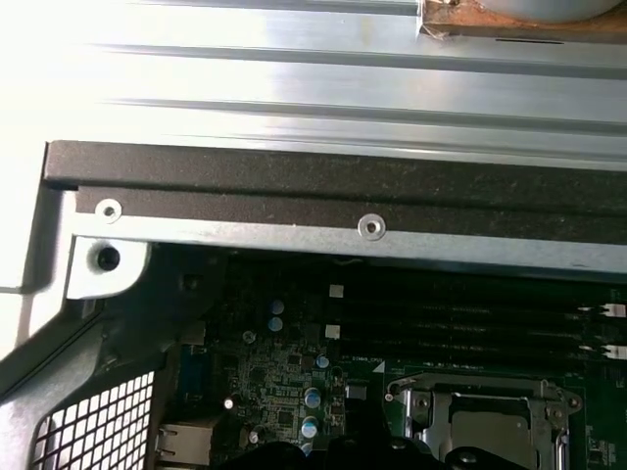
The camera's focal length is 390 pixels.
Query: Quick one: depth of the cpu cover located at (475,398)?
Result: about 20.1 centimetres
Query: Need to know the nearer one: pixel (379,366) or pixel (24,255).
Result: pixel (24,255)
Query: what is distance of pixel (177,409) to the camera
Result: about 19.9 centimetres
